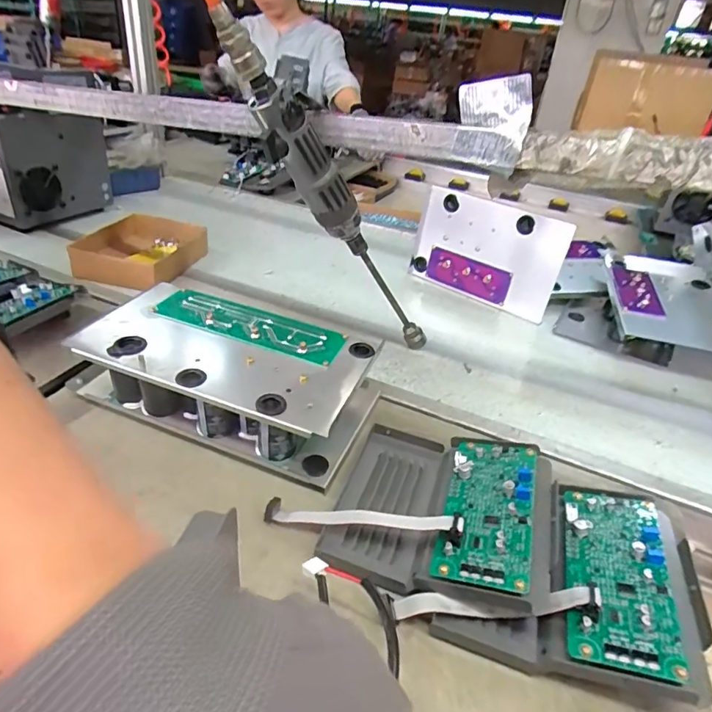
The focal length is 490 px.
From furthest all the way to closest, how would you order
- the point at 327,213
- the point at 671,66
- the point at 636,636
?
the point at 671,66
the point at 327,213
the point at 636,636

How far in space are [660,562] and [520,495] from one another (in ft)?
0.323

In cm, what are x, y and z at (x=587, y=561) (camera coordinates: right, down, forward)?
(16.9, 15.0, 36.8)

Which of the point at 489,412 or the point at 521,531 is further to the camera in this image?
the point at 489,412

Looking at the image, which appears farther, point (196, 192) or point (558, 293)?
point (196, 192)

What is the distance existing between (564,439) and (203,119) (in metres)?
0.484

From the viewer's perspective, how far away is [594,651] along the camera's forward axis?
0.315 m

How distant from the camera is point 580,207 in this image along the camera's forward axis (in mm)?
1418

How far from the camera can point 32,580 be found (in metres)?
0.120

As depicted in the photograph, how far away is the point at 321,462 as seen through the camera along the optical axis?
45.1cm

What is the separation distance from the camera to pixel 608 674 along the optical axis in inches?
12.09

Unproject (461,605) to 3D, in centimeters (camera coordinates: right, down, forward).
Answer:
(7.3, 17.3, 35.0)

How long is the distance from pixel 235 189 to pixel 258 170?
0.117m

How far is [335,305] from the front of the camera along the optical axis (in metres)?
0.734

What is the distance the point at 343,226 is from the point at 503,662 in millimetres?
371

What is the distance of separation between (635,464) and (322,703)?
0.479 meters

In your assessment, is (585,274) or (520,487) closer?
(520,487)

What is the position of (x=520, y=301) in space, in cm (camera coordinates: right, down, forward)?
(24.5, -8.2, 74.1)

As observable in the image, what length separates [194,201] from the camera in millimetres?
996

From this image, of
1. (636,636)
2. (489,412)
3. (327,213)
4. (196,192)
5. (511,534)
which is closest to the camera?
(636,636)

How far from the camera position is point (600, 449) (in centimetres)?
51.9

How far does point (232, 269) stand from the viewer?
0.774m

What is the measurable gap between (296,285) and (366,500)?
0.433 meters
